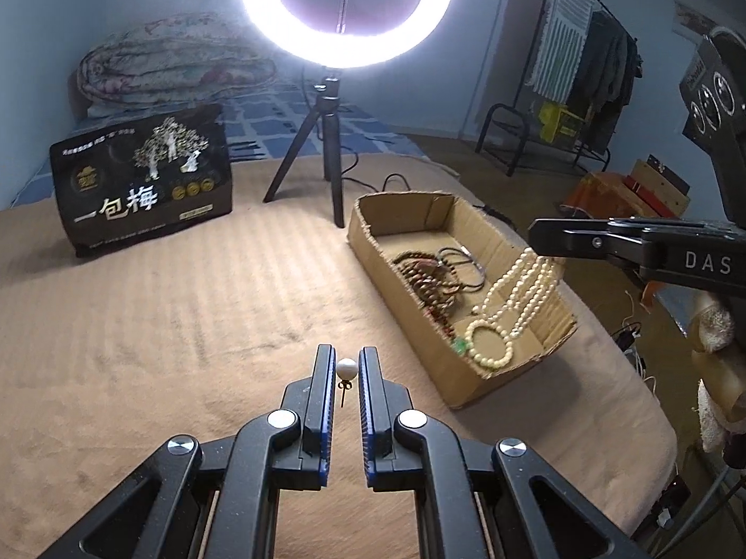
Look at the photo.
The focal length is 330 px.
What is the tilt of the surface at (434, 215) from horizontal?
About 85 degrees.
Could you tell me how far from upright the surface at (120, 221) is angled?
About 2 degrees.
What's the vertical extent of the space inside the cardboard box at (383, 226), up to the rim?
About 0.057 m.
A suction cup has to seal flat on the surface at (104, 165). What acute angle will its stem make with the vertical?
About 66 degrees.
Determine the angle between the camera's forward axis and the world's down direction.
About 49 degrees.
